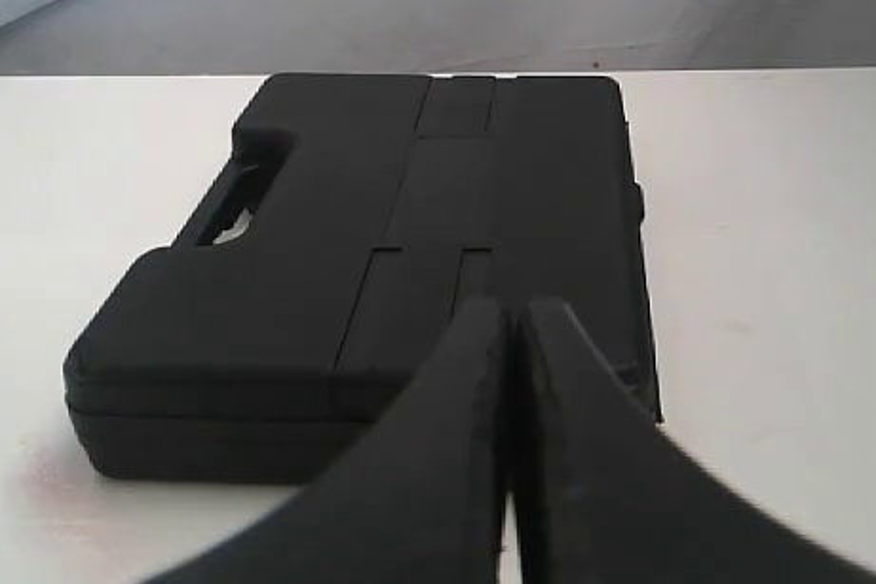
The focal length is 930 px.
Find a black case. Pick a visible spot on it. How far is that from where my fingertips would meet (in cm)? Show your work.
Where the fingertips would meet: at (512, 417), depth: about 12.0 cm
Black case: at (401, 196), depth: about 43.5 cm
Forward = object depth - fingertip depth = 43.5 - 12.0 = 31.5 cm
Right of the fingertips: about -4.7 cm
Down from the fingertips: about -1.4 cm
Total distance = sqrt(forward^2 + right^2 + down^2) = sqrt(31.5^2 + (-4.7)^2 + (-1.4)^2) = 31.9 cm
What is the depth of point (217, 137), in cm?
61.9
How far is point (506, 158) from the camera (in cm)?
46.7
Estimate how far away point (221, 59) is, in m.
1.01
